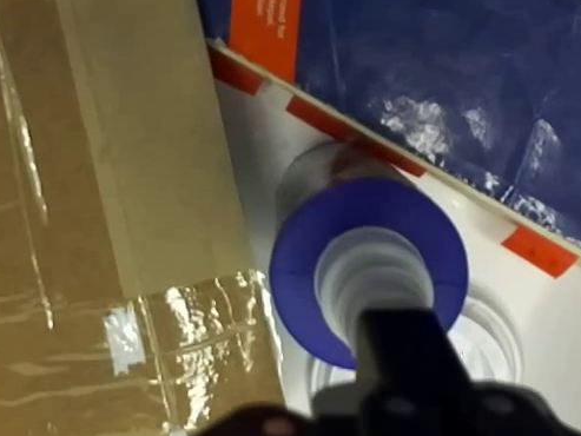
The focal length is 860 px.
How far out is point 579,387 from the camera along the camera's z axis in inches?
14.23

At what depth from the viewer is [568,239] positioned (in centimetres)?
31.7

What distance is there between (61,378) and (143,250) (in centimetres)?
5.7

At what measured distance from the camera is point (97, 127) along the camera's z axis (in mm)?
292

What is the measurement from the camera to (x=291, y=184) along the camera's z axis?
0.33 metres

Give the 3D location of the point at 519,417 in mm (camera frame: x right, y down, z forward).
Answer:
(33, 29, 125)

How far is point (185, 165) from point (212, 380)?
0.253 feet

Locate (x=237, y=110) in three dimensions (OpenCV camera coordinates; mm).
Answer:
(-21, -41, 333)

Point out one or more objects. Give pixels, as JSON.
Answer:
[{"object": "ribbed white pump", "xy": [368, 269]}]

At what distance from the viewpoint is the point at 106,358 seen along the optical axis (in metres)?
0.30

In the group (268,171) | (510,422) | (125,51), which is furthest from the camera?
(268,171)

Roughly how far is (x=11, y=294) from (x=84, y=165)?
2.13 inches

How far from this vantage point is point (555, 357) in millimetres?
360

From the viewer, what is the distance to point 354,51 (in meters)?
0.30

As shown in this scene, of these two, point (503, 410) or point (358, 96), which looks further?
point (358, 96)

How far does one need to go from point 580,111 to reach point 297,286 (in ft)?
0.47

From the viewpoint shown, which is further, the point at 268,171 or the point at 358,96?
the point at 268,171

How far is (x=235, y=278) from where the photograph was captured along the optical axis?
301 millimetres
